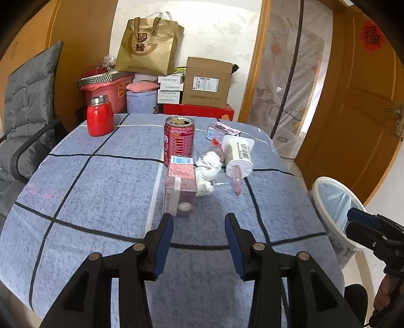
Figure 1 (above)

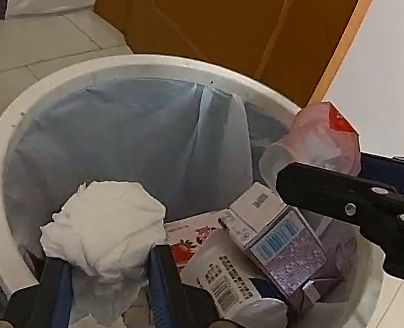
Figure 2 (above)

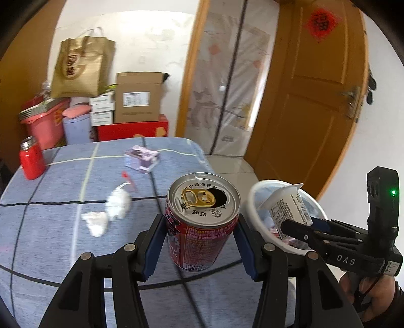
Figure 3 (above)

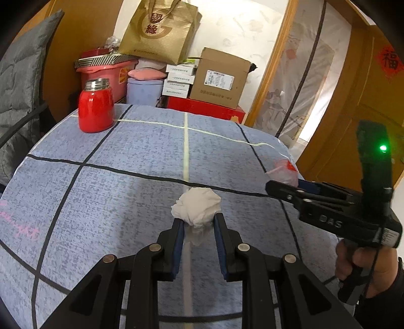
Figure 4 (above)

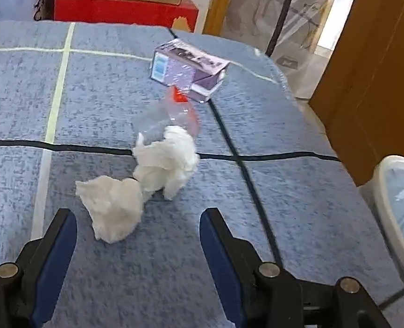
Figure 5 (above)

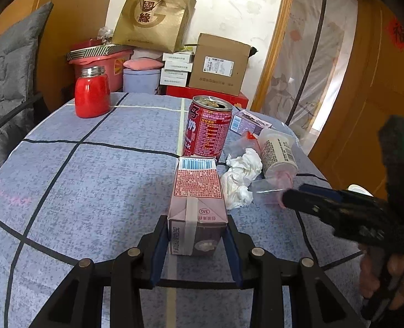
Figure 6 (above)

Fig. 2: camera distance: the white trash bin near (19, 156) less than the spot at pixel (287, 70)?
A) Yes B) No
A)
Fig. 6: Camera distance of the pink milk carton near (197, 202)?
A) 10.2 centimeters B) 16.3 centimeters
A)
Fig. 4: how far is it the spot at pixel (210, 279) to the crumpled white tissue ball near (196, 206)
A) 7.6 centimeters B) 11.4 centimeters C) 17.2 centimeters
A)
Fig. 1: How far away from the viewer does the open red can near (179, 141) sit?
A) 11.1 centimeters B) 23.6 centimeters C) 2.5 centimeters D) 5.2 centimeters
B)
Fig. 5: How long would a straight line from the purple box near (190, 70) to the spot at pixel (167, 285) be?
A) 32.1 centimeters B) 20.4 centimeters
B)
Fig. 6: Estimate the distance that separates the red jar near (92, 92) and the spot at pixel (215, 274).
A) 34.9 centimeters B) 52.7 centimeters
A)
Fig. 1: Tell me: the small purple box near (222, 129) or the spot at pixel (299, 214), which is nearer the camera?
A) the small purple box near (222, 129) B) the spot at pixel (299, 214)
B)
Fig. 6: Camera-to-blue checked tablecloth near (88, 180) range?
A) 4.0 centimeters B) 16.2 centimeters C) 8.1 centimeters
B)
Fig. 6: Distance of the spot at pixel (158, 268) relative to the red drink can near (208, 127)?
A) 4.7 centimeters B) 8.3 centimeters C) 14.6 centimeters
C)
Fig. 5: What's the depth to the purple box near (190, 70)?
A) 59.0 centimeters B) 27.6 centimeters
B)
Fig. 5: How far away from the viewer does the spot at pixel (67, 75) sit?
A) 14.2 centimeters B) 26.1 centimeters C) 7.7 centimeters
B)
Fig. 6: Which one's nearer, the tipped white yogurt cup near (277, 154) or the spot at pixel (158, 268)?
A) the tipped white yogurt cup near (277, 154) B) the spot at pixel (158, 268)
B)
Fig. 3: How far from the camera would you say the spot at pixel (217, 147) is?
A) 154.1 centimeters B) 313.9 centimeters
A)
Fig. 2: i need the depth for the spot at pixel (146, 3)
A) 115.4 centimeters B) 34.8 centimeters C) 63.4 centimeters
A)
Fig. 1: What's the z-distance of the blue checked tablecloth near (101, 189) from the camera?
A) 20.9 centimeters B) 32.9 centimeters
A)
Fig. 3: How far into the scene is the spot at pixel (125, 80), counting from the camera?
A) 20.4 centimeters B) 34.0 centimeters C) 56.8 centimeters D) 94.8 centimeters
C)
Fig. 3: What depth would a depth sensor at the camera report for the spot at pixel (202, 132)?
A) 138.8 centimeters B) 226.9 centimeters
A)
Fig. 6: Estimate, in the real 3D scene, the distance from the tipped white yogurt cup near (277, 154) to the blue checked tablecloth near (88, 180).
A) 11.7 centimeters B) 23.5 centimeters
B)
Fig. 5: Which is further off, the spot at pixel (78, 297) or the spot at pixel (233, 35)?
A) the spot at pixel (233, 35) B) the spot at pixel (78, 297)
A)
